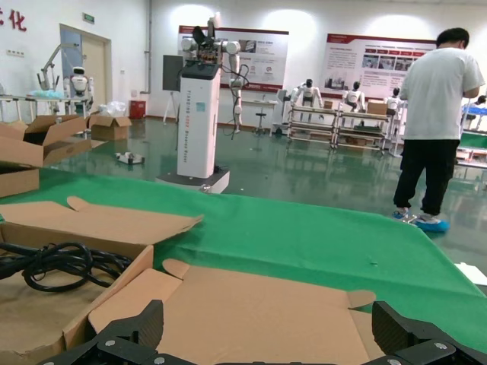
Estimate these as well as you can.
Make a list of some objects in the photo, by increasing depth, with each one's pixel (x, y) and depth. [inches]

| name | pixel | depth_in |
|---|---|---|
| open cardboard box | [36, 326] | 12.9 |
| open cardboard box | [212, 315] | 13.7 |
| black cable | [74, 258] | 14.3 |
| open cardboard box | [24, 147] | 26.1 |
| white robot | [205, 56] | 101.9 |
| metal rack | [33, 102] | 184.2 |
| white robot | [83, 86] | 216.5 |
| open cardboard box | [103, 128] | 216.7 |
| white plastic bag | [113, 109] | 227.3 |
| green exit sign | [88, 18] | 231.2 |
| white robot | [394, 103] | 240.4 |
| open cardboard box | [375, 108] | 246.4 |
| red and white poster | [380, 65] | 249.1 |
| white robot | [354, 98] | 252.1 |
| white robot | [310, 93] | 255.5 |
| red and white poster | [265, 52] | 264.7 |
| metal rack | [297, 130] | 265.7 |
| red box | [137, 108] | 279.9 |

